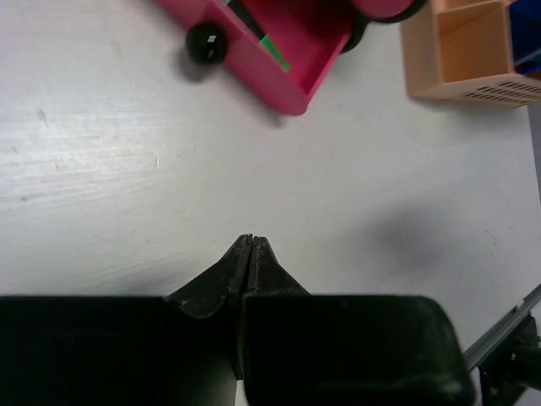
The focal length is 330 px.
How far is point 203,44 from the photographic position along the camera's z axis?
8.89 inches

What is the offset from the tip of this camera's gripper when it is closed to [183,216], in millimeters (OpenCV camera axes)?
(-54, -10, 93)

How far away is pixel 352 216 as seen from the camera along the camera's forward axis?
0.341 meters

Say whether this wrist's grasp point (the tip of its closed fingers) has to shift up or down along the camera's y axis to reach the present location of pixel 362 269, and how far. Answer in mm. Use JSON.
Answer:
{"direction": "down", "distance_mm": 49}

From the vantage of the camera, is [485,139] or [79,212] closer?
[79,212]

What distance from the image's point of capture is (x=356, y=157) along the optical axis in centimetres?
34.9

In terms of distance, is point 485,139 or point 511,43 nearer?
point 511,43

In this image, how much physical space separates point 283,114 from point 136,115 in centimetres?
12.8

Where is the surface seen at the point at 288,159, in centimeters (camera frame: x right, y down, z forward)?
(2.2, -4.2, 29.9)

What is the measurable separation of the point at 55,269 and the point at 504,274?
60.9 cm

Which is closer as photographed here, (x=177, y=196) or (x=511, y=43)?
(x=177, y=196)

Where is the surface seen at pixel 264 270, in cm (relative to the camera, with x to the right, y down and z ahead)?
(0.0, 1.9, 10.1)

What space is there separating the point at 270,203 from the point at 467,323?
0.362m

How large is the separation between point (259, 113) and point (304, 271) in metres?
0.145

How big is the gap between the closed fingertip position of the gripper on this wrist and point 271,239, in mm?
136

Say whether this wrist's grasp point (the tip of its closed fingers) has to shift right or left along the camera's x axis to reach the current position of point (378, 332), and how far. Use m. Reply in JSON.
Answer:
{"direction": "right", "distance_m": 0.016}

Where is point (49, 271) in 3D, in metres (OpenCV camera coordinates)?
(-0.128, 0.039, 0.196)

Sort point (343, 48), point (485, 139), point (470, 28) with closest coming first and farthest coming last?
1. point (343, 48)
2. point (470, 28)
3. point (485, 139)

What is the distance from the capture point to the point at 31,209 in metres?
0.193

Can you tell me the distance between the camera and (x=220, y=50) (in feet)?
0.760

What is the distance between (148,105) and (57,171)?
74 mm

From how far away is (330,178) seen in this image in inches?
12.86

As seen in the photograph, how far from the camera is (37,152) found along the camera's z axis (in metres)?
0.196

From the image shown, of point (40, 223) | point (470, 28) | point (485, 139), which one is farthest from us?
point (485, 139)

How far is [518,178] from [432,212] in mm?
282

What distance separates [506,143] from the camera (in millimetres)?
556

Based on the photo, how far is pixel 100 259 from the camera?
211mm
